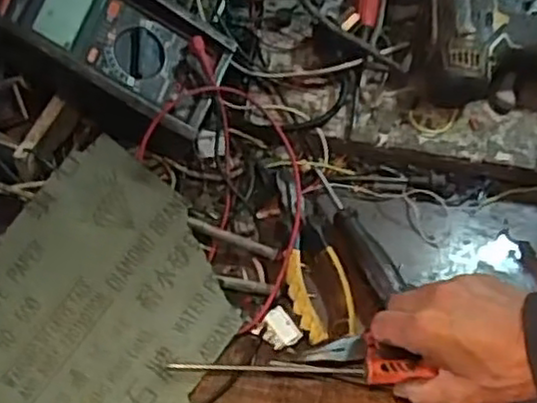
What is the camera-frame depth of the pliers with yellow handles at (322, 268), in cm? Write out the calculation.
Opposite edges: (285, 170), (334, 340)
True size across the line of sight ≈ 14.3 cm
Apparent size = √((334 - 285)² + (340 - 170)²) = 177 px
Focal length ≈ 690 px
Distance = focal length · true size / apparent size = 690 · 14.3 / 177 = 55.7 cm
